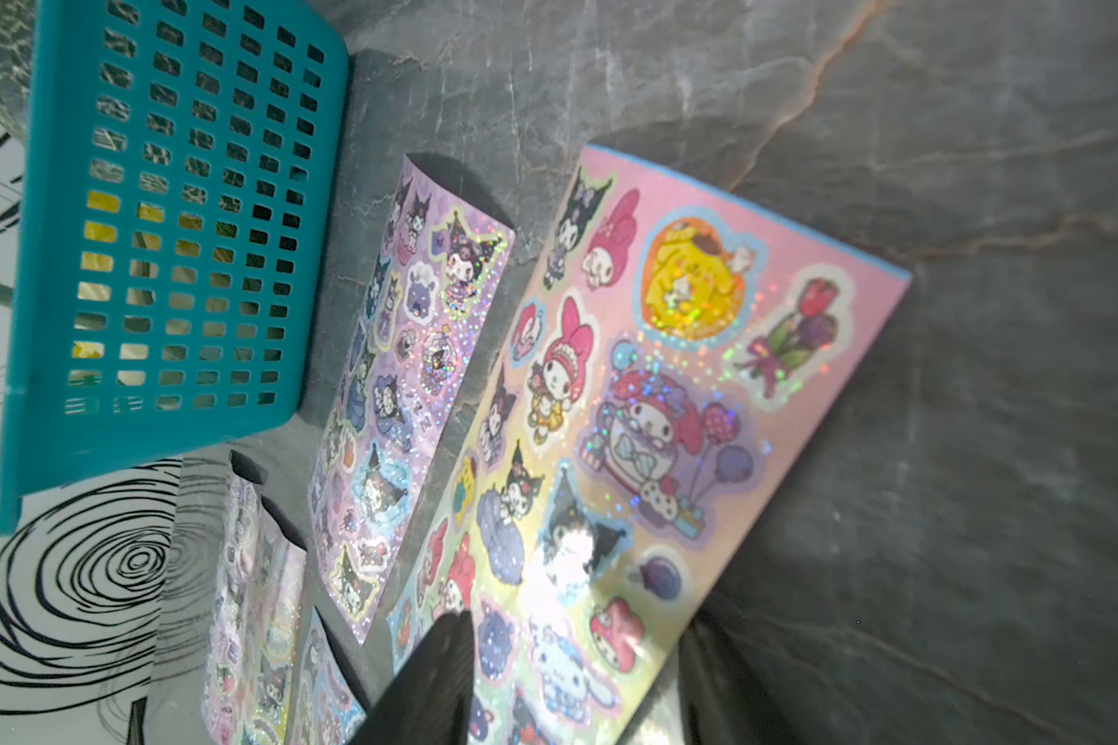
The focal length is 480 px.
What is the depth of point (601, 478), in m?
0.107
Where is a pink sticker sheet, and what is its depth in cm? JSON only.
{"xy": [442, 258], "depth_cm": 16.6}
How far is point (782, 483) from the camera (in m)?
0.089
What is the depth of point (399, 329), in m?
0.185
